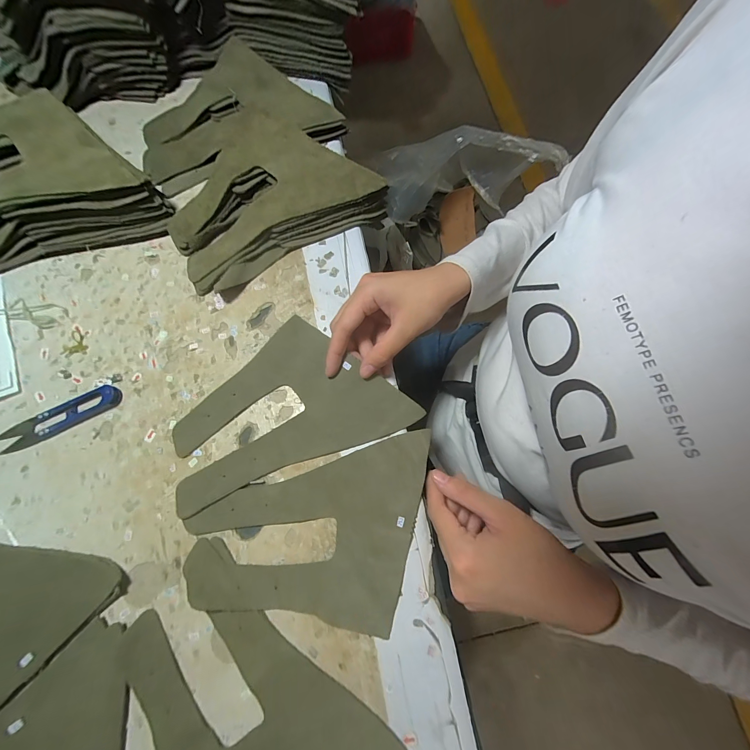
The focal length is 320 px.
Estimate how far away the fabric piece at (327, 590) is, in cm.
25.6
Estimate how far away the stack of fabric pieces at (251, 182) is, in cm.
34.8
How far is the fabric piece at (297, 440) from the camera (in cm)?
28.7
